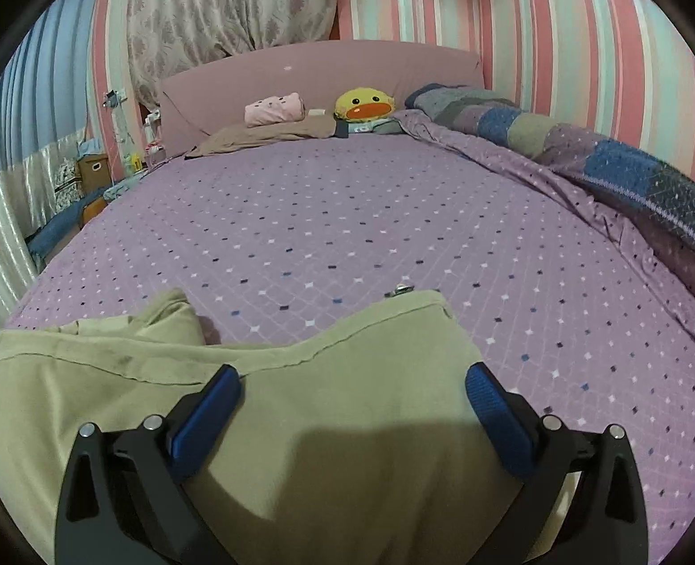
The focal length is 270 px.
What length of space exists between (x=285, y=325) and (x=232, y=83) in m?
1.560

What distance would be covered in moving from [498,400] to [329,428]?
70mm

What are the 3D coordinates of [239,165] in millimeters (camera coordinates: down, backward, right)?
(-354, -731, -325)

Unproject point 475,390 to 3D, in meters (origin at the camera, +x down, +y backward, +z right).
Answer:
(0.045, -0.100, 0.054)

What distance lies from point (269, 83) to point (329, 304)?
147.4 cm

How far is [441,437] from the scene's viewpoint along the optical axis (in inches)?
3.76

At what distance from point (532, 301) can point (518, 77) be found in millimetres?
1510

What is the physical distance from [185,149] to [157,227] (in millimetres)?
1265

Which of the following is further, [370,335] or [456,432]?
[370,335]

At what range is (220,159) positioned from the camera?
870mm

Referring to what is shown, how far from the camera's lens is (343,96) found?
117.0 cm

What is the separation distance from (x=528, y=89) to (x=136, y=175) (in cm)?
231.4

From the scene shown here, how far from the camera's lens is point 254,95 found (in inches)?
46.05

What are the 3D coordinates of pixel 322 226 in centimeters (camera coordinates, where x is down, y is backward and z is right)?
(-7.4, -35.8, -3.3)

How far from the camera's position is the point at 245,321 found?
225 millimetres

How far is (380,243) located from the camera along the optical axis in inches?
12.37

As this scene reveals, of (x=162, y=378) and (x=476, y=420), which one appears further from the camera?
(x=162, y=378)

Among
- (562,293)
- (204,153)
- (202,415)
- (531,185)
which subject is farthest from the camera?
(204,153)

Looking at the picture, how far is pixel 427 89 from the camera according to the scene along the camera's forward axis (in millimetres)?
1127

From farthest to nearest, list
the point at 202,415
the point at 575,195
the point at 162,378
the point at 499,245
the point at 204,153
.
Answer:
the point at 204,153 > the point at 575,195 > the point at 499,245 > the point at 162,378 > the point at 202,415

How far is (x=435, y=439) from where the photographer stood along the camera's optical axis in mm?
96

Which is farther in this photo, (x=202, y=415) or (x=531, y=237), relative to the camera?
(x=531, y=237)

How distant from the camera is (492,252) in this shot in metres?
0.292
